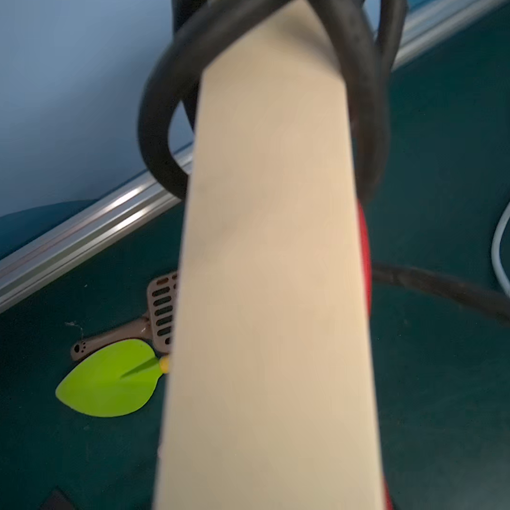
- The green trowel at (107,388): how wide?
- approx. 7.8 cm
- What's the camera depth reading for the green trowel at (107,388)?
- approx. 31.9 cm
